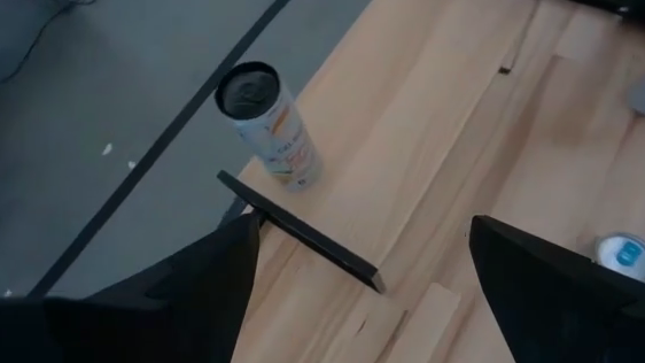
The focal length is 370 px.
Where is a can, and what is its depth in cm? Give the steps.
Location: (254, 100)
Opposite edges: (248, 144), (295, 108)
Apparent size = sqrt((295 - 248)^2 + (144 - 108)^2) = 59 px
Real size: about 4.9 cm
Depth = focal length * real size / apparent size = 370 * 4.9 / 59 = 30.7 cm
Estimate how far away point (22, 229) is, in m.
1.645
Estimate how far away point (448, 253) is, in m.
0.508
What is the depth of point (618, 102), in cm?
55.3
